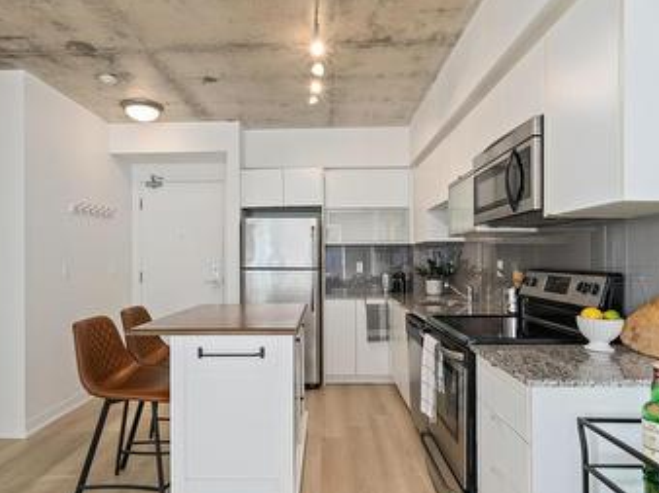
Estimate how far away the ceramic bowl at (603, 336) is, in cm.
174.4
